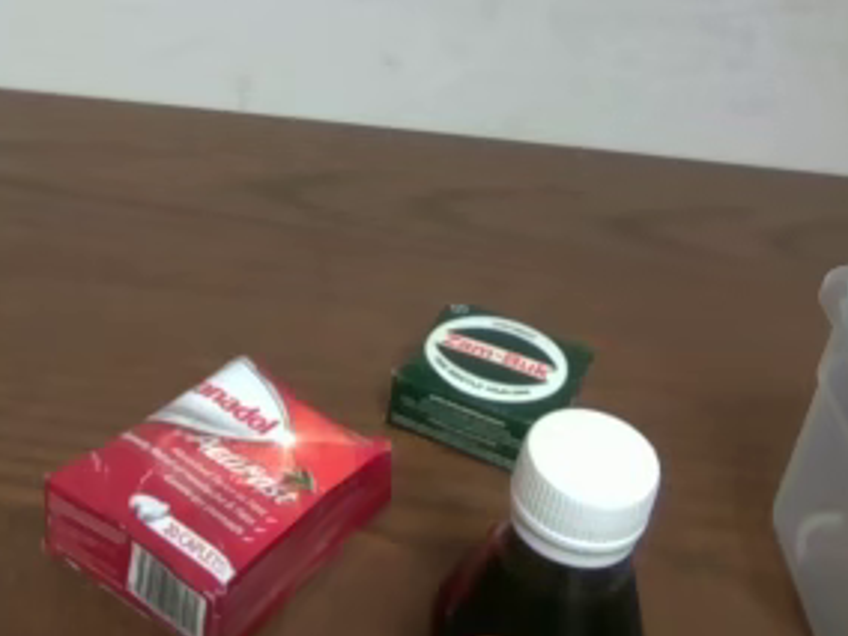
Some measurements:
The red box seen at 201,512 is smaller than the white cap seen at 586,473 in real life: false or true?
False
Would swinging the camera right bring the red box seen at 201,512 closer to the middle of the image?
No
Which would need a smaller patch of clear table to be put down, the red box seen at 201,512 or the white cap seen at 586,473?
The white cap
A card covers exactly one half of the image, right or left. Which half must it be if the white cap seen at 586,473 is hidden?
Right
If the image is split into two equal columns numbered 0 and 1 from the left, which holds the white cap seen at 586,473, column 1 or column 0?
Column 1
